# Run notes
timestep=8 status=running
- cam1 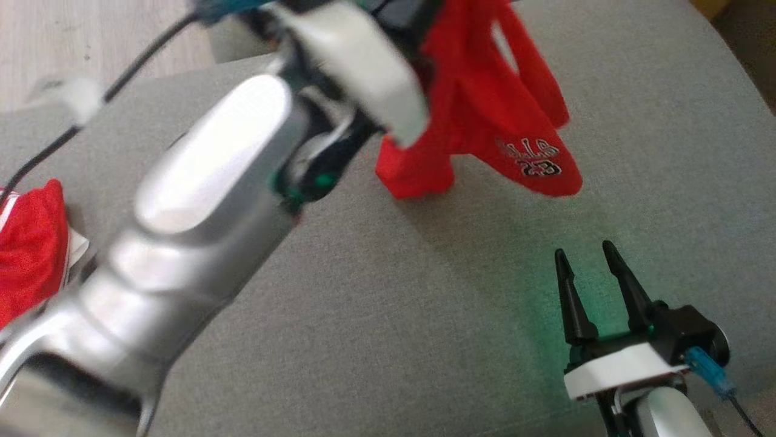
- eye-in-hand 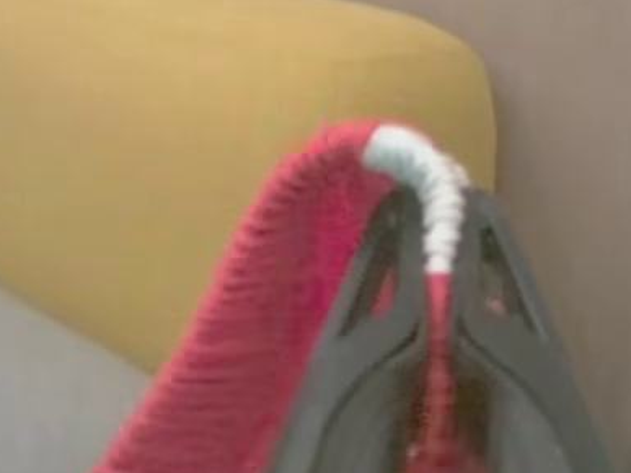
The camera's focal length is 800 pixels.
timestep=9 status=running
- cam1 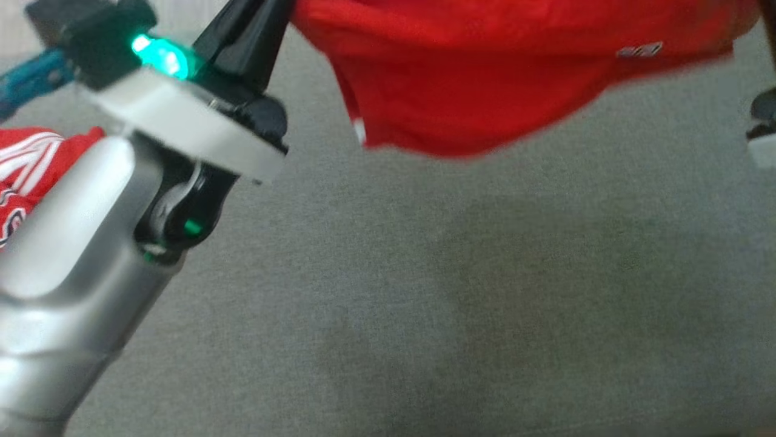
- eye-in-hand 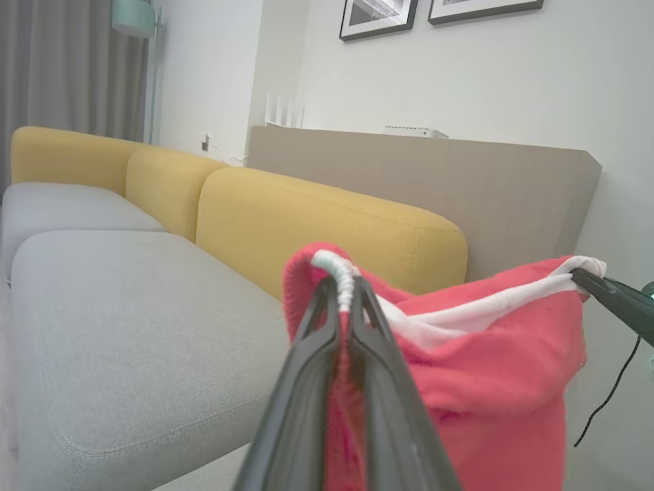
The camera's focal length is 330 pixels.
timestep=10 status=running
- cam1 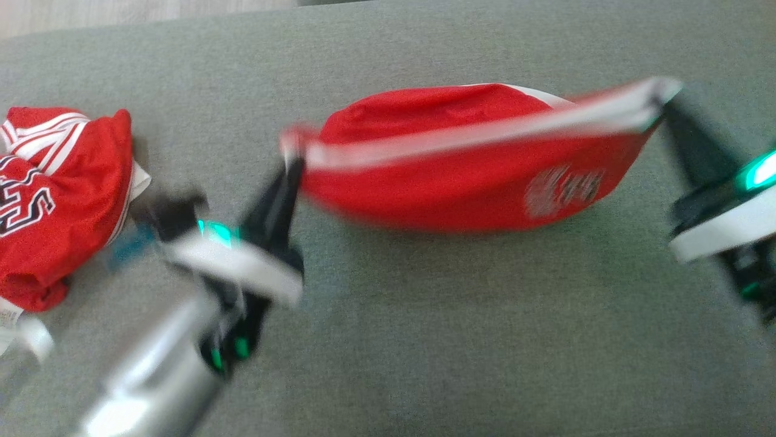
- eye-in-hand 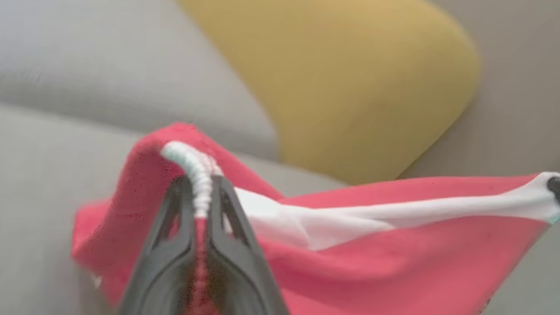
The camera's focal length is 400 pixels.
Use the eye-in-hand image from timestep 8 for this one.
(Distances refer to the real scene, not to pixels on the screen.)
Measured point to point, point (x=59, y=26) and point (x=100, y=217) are 21 cm apart.
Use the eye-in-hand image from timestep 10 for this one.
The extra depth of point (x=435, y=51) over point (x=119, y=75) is 24 cm.
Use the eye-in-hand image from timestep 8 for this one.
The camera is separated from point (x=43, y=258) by 93 cm.
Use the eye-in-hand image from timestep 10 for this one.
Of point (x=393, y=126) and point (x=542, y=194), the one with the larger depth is point (x=393, y=126).
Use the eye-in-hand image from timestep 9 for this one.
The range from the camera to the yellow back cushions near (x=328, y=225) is 90 cm.
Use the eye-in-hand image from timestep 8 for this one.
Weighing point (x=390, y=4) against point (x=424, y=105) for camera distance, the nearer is point (x=424, y=105).
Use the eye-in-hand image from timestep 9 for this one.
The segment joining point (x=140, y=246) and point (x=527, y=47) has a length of 142 cm.
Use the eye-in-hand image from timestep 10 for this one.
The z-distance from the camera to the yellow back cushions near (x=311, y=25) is 85 cm.
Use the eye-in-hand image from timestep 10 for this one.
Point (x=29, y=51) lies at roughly 42 cm from the camera.
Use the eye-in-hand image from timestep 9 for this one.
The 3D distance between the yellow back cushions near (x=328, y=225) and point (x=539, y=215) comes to 53 cm.
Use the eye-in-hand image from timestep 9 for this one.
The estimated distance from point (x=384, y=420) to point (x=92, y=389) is 59 cm.
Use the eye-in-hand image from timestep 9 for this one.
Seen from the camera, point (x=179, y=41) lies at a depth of 250 cm.
